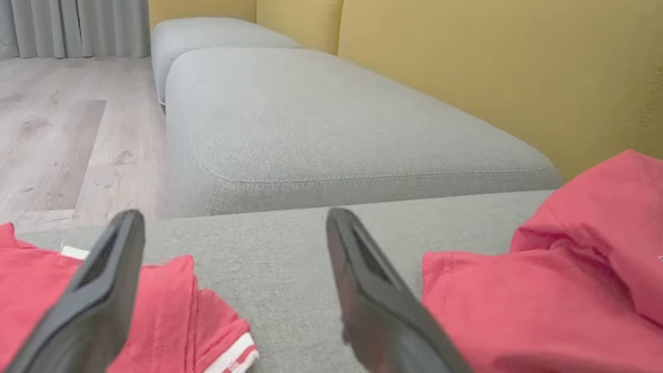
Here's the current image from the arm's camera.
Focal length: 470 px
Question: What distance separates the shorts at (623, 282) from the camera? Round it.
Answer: Its depth is about 12 inches.

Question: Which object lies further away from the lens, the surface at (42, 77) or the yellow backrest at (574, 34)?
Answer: It's the surface at (42, 77).

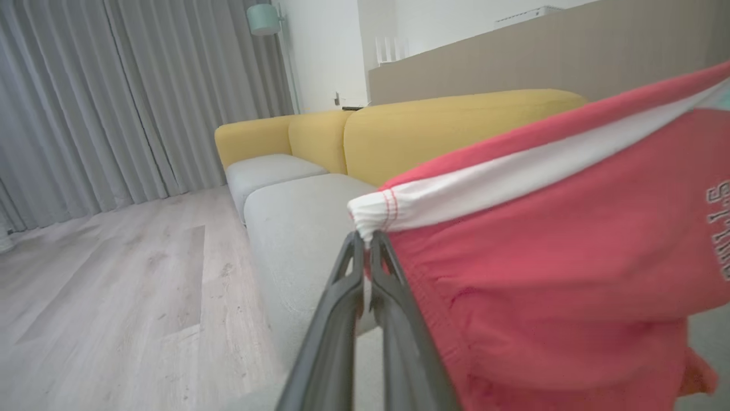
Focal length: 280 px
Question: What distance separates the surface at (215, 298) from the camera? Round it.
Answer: Its depth is about 46 inches.

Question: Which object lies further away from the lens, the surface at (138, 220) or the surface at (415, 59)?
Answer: It's the surface at (138, 220).

